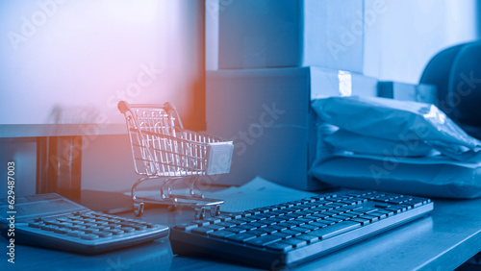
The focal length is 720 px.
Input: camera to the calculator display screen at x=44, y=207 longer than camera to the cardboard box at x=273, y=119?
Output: no
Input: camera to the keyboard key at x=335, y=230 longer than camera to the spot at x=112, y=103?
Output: no
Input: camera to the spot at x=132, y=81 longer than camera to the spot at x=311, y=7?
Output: no
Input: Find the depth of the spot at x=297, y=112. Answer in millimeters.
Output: 1269 mm
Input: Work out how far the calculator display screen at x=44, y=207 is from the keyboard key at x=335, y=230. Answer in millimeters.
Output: 357 mm
